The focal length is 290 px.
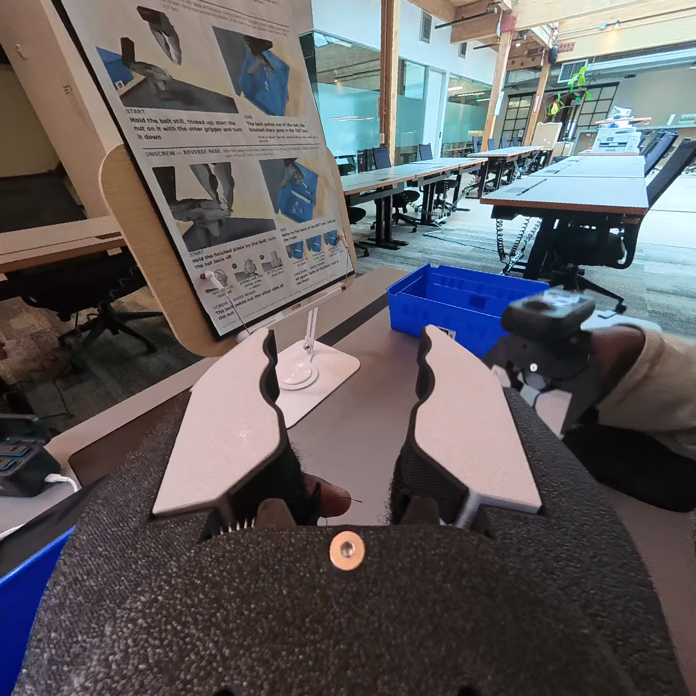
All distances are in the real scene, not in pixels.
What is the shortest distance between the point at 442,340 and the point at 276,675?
0.099 meters

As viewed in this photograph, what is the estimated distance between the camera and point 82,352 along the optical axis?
1926 millimetres

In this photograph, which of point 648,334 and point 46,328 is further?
point 46,328

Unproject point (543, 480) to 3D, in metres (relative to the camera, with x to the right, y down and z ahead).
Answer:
(0.043, 0.029, 0.064)

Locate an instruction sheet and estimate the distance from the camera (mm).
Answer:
(226, 158), 345 mm

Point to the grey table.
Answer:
[361, 433]

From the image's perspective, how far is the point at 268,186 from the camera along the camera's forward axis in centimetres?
39.1

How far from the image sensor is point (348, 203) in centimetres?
248.5

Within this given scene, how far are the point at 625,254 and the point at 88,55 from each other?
8.265ft

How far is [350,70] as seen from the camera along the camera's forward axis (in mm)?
4922

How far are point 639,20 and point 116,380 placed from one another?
344.38 inches

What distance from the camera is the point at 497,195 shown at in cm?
177.1

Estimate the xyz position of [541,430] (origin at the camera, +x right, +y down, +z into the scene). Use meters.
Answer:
(0.050, 0.022, 0.076)

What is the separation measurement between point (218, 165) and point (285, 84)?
17.0cm

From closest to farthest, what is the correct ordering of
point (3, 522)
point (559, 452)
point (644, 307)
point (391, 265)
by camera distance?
point (559, 452) → point (3, 522) → point (644, 307) → point (391, 265)

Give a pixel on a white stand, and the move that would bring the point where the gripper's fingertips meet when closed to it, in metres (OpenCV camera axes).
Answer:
(320,371), offset (-0.054, 0.053, 0.424)

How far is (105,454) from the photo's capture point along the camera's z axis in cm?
43.2

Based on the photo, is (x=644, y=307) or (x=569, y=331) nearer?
(x=569, y=331)

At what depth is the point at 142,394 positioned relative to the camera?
53.7cm

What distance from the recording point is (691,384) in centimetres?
28.0
